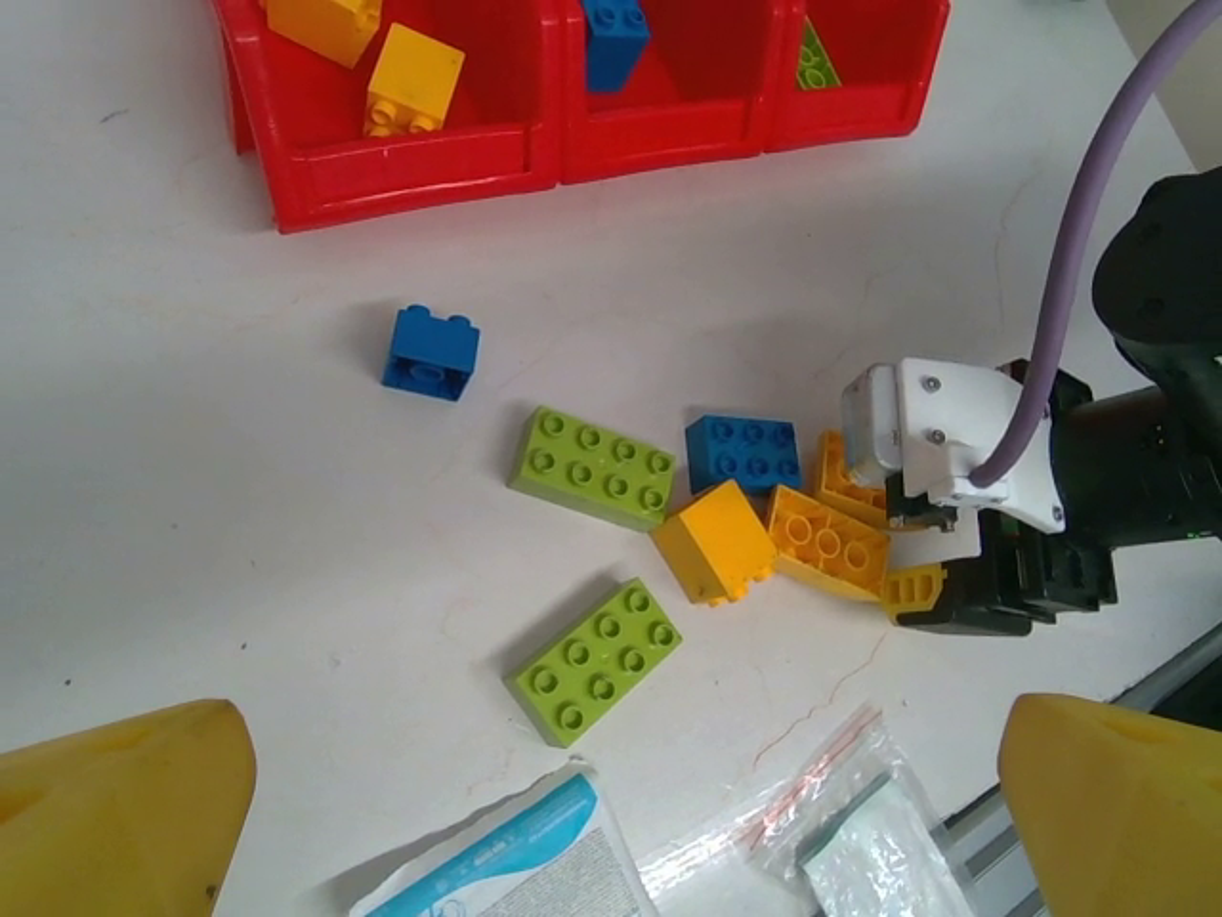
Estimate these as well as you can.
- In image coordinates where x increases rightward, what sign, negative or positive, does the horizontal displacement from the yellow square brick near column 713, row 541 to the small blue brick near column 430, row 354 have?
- negative
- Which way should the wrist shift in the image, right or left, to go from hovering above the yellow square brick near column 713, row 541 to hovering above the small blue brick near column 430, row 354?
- left
